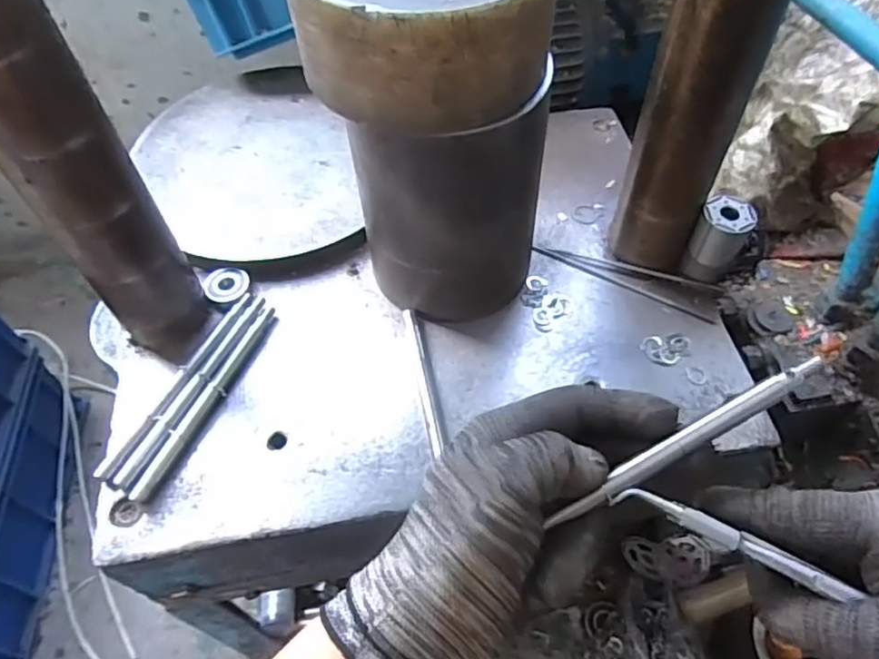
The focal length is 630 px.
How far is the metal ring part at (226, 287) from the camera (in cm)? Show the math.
Edge pixels: (201, 284), (250, 284)
Actual span ≈ 3.9 cm
Span in pixels = 250 - 201 = 49 px
Depth = focal length · actual span / span in pixels = 630 · 3.9 / 49 = 50.1 cm
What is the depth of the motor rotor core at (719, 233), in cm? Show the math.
Edge pixels: (737, 198), (703, 282)
Actual span ≈ 7.0 cm
Span in pixels = √((737 - 703)² + (282 - 198)²) = 91 px
Depth = focal length · actual span / span in pixels = 630 · 7.0 / 91 = 48.5 cm
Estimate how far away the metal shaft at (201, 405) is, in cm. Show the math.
Edge pixels: (270, 307), (134, 502)
Actual span ≈ 17.2 cm
Span in pixels = √((270 - 134)² + (502 - 307)²) = 238 px
Depth = focal length · actual span / span in pixels = 630 · 17.2 / 238 = 45.5 cm
